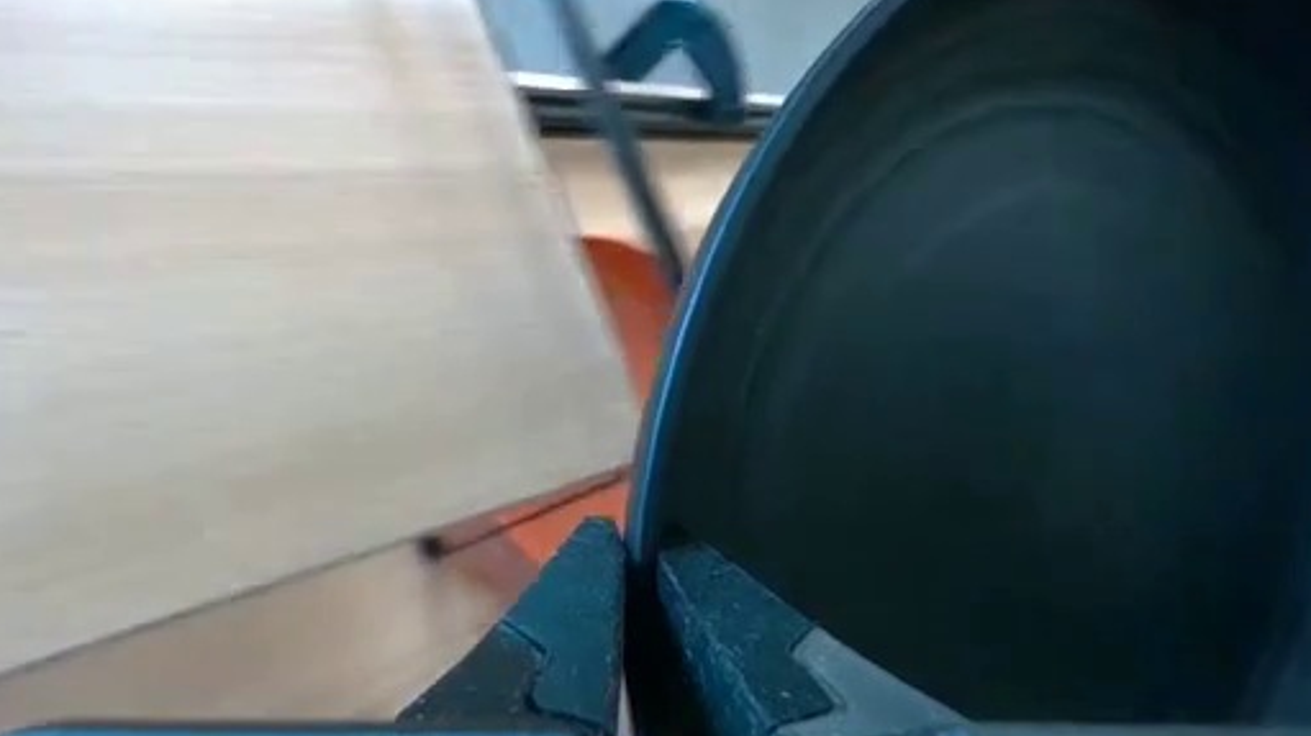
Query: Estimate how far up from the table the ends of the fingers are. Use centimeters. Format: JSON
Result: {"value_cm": 8.5}
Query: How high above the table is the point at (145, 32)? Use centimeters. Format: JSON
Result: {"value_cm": 0.0}
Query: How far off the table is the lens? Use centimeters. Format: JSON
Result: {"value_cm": 16.9}
